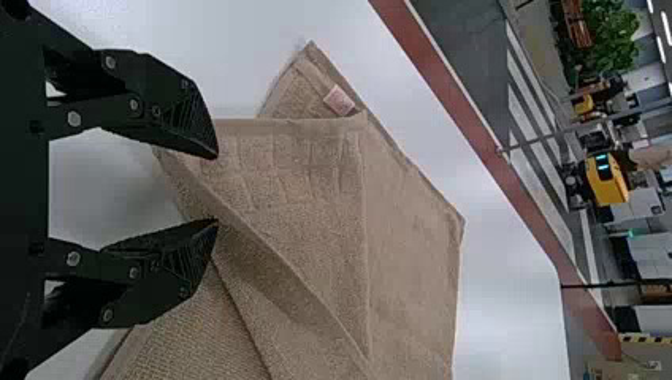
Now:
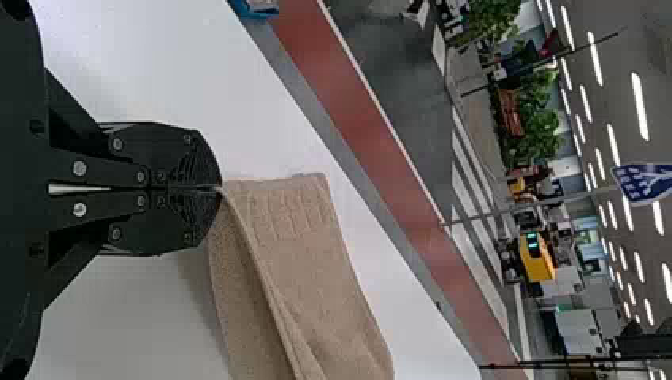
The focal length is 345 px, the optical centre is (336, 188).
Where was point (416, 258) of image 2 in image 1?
hidden
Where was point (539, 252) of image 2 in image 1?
[610, 174]
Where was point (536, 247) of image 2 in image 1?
[607, 169]
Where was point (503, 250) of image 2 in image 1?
[567, 176]
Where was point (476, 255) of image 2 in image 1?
[537, 181]
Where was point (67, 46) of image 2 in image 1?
out of view
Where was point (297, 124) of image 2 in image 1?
[367, 13]
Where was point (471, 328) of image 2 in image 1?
hidden
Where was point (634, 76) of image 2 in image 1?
out of view
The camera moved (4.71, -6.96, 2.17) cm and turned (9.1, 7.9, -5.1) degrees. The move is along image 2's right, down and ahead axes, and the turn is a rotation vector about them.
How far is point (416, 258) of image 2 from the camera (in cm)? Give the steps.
Same point in image 1: hidden, so can't triangulate
Estimated depth ≈ 300.6 cm
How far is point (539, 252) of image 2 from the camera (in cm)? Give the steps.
Same point in image 1: (610, 174)
Lens distortion: small
Corrected for the turn = (610, 174) rotated by (-9.1, -7.9, 5.1) degrees = (540, 248)
Shift in y = 248 − 252 = -4 px, too small to triangulate
Estimated depth ≈ 540.8 cm
